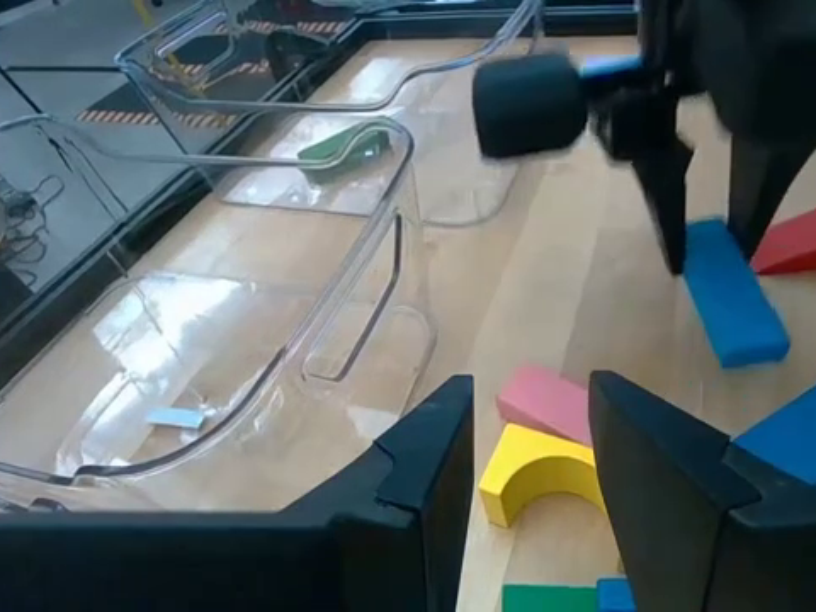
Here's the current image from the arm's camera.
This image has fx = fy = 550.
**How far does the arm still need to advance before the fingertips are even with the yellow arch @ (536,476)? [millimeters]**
It's 76 mm.

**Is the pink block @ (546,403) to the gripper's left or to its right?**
Right, that's it.

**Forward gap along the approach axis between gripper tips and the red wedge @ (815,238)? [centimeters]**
Still 17.6 cm.

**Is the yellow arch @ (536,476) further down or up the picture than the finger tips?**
In the picture, the yellow arch @ (536,476) appears further down.

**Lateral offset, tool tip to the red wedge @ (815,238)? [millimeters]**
159 mm to the right.

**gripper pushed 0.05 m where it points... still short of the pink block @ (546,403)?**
Yes.

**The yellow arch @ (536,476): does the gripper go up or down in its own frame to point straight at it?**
Move down.

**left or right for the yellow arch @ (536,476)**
I'm going with right.

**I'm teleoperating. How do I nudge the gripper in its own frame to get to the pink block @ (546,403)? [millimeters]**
You'd move 18 mm to the right, 58 mm down and 105 mm forward.

